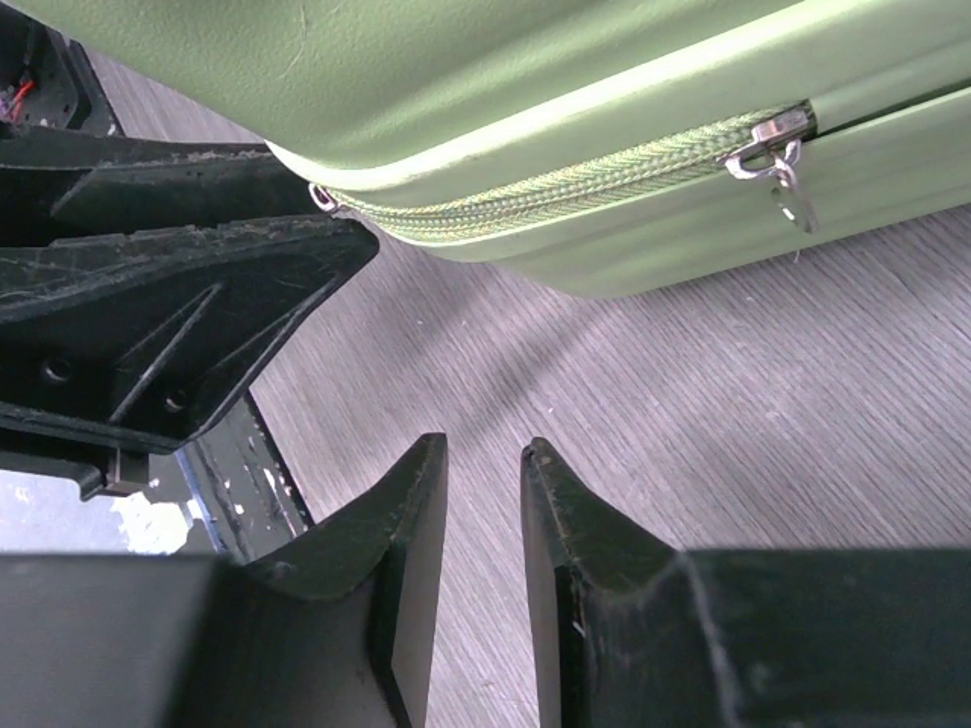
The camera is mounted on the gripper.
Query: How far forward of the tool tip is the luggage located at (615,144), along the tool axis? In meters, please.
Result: 0.015 m.
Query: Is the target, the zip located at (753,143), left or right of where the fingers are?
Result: Right.
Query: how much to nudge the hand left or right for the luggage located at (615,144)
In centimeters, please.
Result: Right: 2.3 cm.
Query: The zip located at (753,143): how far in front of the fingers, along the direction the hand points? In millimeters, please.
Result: 9 mm.
